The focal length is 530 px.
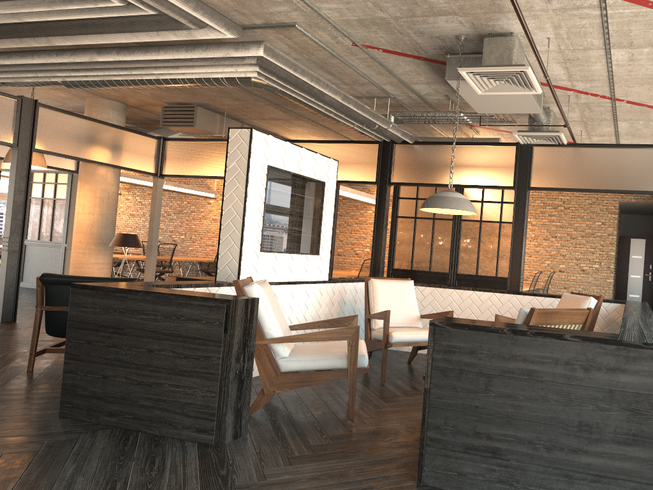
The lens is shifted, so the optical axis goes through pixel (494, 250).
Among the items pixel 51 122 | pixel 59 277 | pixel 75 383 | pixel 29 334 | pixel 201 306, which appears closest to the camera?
pixel 201 306

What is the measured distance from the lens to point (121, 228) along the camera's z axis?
14.6 m

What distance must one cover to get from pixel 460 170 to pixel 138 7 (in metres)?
4.02

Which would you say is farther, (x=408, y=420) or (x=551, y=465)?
(x=408, y=420)

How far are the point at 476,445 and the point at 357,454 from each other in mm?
828

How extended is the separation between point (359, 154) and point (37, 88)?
4539 mm

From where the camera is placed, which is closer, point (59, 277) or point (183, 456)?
point (183, 456)

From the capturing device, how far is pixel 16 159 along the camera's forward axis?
643 centimetres

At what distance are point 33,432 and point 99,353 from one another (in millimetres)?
502

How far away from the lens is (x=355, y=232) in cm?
1279

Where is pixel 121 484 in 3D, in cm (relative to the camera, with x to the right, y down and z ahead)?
(-171, 108, 244)

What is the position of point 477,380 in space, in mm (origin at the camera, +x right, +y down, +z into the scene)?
(-81, 640, 2609)

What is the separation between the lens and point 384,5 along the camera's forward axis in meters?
4.18

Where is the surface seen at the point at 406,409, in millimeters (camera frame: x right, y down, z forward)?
(-654, 1190, 3958)

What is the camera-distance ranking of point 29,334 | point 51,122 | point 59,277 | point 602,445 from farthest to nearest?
1. point 51,122
2. point 29,334
3. point 59,277
4. point 602,445

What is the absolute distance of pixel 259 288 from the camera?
3.61 metres

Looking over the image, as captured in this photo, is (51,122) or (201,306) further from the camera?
(51,122)

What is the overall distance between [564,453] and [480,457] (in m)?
0.41

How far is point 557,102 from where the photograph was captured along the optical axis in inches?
205

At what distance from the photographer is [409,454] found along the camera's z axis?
121 inches

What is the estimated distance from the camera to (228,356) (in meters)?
3.00

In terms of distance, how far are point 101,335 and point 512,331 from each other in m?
2.55

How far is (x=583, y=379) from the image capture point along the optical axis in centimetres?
248
